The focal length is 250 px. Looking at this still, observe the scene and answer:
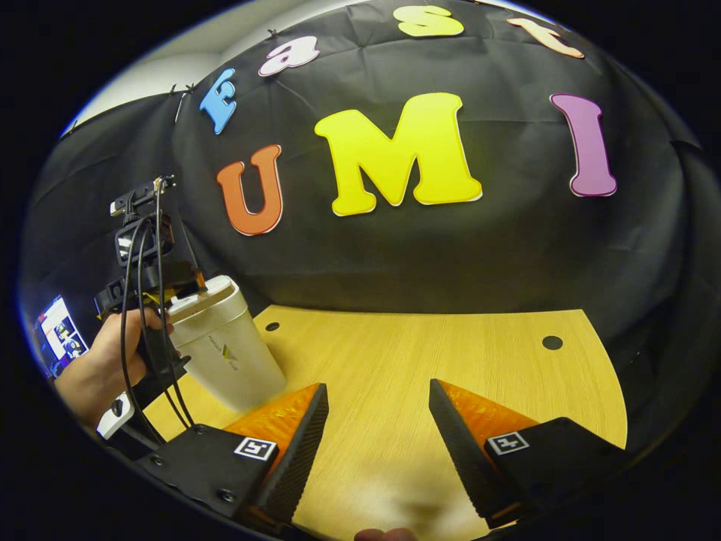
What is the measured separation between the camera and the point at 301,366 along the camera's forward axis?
0.552 metres

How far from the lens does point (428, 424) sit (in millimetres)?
331

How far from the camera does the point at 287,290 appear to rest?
798 mm

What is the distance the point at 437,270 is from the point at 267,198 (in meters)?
0.537

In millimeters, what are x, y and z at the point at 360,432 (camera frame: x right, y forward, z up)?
(-5, 343, -329)

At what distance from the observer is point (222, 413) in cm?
41.0

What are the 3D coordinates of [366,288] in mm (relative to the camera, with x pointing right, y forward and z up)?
(18, 682, -59)

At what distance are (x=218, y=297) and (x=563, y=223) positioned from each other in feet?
2.353

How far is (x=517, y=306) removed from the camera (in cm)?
54.4

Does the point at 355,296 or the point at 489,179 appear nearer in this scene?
the point at 489,179

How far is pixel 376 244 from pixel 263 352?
1.270ft

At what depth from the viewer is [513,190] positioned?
406 mm

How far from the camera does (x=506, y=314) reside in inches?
22.53

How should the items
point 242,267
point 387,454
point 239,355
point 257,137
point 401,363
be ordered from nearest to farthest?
point 387,454
point 239,355
point 401,363
point 257,137
point 242,267

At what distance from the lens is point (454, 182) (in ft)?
1.486

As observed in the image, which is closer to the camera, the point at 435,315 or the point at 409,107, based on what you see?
the point at 409,107

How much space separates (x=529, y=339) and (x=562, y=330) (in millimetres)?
104

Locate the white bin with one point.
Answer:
(229, 353)

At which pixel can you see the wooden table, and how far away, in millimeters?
(420, 353), 524 millimeters
